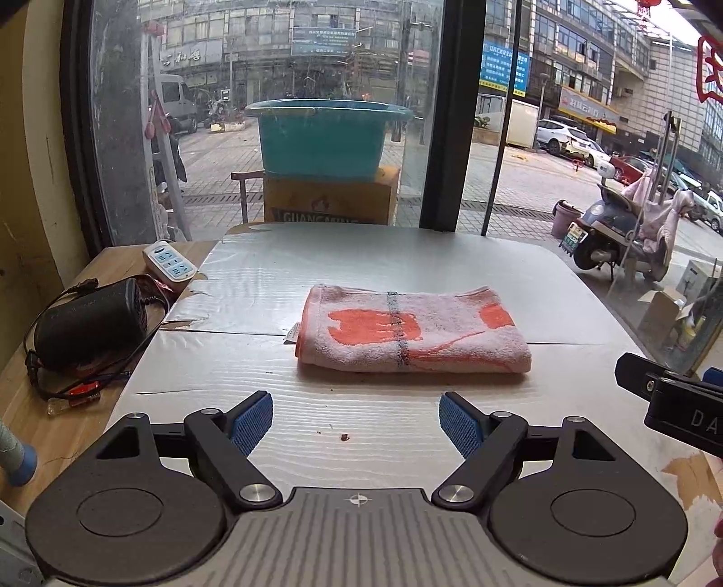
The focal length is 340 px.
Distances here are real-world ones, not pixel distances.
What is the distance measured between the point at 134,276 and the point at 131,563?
561mm

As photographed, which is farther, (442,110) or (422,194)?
(422,194)

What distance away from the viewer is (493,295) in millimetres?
397

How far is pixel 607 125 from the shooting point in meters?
3.914

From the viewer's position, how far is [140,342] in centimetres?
36.5

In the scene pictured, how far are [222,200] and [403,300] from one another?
1.636ft

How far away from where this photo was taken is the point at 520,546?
1.60 inches

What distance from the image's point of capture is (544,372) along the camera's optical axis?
34.2 centimetres

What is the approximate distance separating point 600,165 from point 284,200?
7.918 feet

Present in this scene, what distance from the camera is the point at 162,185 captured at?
610 millimetres

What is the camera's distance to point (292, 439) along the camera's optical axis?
259mm

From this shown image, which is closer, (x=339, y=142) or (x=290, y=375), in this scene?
(x=290, y=375)

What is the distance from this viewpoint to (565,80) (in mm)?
3767

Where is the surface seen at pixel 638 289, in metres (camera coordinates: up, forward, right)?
(0.184, 1.863, 2.084)

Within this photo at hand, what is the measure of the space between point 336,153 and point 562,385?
594 mm

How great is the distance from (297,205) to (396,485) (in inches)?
26.86

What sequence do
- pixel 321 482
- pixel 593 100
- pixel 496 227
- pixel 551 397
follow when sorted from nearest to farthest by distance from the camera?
1. pixel 321 482
2. pixel 551 397
3. pixel 496 227
4. pixel 593 100

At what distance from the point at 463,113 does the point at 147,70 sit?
61.6cm

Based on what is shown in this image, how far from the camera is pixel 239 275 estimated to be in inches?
18.21

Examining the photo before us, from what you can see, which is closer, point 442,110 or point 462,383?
point 462,383

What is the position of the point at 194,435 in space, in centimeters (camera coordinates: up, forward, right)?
(-3.3, 8.1, -4.4)

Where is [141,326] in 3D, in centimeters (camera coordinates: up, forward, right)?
(-1.5, 36.4, -27.2)

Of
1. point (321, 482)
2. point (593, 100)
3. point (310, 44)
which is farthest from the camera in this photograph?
point (593, 100)
